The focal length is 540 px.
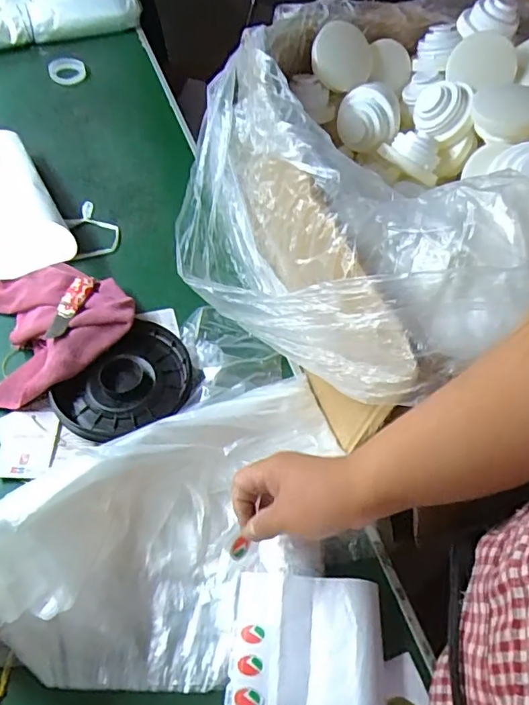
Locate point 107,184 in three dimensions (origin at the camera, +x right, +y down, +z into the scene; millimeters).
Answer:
(-227, -242, 776)

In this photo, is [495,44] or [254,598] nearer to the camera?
[254,598]

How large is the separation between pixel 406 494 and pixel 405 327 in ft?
0.416

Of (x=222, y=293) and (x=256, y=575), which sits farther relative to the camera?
(x=222, y=293)

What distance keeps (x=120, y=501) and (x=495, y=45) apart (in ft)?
2.557

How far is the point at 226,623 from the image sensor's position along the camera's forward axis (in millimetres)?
446

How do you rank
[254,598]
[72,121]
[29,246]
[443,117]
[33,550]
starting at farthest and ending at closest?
[72,121] > [443,117] > [29,246] > [254,598] > [33,550]

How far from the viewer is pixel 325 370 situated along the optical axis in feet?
1.562

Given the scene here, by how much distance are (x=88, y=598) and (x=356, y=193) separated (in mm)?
427

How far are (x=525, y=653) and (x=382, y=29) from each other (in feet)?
2.647

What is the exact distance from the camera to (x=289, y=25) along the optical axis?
71.9cm

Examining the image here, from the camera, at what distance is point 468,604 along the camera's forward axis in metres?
0.342

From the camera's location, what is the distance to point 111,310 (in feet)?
1.893

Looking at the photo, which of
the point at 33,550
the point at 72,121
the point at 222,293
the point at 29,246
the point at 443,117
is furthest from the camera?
the point at 72,121

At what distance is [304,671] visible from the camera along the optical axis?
1.383 feet

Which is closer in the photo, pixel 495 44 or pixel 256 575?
pixel 256 575

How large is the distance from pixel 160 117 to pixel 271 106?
0.339m

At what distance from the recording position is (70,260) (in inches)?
26.19

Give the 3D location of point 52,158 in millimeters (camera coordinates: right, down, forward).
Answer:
(-307, -280, 776)

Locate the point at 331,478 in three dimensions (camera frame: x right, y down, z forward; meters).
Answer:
(0.047, 0.088, 0.377)

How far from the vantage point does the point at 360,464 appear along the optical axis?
36.3cm

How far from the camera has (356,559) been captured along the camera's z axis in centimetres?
48.4

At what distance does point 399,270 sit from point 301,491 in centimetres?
20.2
